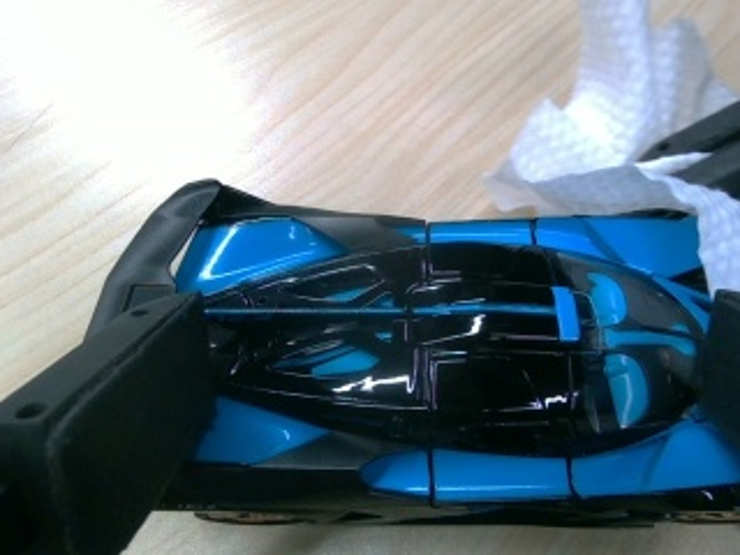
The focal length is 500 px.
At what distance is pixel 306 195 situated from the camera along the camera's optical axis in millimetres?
157

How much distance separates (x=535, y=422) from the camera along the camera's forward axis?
87 millimetres

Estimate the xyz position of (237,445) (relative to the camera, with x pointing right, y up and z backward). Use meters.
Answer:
(-0.021, -0.027, -0.082)

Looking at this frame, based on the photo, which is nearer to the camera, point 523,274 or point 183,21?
point 523,274

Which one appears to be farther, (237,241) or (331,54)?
(331,54)

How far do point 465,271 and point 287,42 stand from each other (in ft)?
0.50

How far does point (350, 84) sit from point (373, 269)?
4.40 inches

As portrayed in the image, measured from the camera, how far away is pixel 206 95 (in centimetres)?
18.6

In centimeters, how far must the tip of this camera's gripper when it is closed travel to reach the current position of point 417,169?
6.4

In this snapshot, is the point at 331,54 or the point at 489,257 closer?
the point at 489,257

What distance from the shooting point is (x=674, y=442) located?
3.09 inches

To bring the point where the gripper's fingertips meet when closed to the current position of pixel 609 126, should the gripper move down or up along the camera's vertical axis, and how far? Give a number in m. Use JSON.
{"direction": "up", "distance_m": 0.049}

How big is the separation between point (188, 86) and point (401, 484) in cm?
16.5

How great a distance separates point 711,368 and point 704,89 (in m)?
0.10

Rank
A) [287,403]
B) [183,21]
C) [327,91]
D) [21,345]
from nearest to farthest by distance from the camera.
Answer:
[287,403] < [21,345] < [327,91] < [183,21]

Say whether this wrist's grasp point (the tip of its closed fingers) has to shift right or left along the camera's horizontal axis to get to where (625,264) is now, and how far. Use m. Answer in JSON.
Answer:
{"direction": "right", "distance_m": 0.032}

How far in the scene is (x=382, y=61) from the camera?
193 mm

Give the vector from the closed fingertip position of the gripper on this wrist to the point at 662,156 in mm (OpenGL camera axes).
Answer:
(58, 39, -11)

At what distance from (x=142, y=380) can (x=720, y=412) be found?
0.285 feet

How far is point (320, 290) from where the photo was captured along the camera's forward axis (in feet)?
0.34

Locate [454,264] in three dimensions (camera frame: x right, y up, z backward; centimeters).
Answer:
(1.6, 0.2, -9.3)

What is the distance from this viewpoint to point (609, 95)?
0.13 metres

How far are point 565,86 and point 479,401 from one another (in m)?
0.14

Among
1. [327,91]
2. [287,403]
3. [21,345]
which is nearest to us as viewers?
[287,403]

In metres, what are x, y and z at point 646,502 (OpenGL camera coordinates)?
(0.048, -0.039, -0.083)

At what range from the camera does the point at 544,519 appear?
95 mm

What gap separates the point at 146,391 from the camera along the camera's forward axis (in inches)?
2.67
